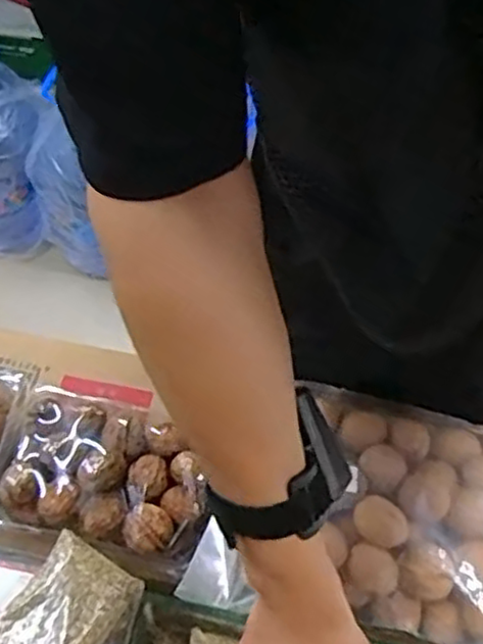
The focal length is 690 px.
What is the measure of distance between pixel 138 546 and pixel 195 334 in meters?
0.24

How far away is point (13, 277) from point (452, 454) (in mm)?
1029

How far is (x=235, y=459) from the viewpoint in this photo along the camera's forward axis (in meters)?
0.35

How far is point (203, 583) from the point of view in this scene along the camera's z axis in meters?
0.50

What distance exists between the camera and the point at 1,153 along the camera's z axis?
3.905 ft

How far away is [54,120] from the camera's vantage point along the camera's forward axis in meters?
1.15

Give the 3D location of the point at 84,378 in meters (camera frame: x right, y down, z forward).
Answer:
(-0.144, 0.050, 0.619)

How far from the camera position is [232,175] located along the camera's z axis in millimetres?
310

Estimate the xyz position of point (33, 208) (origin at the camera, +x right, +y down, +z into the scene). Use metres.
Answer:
(-0.419, -0.229, 1.337)

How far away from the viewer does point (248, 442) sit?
34.9 cm

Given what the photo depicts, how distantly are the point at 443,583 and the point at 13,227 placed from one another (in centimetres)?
110.7

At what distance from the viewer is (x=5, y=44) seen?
1.16 meters

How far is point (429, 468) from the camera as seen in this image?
54.1cm

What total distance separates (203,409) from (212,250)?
7.8cm

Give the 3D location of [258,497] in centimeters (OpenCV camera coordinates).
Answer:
(0.7, 8.9, 35.9)

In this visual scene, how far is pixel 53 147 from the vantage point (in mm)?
1142
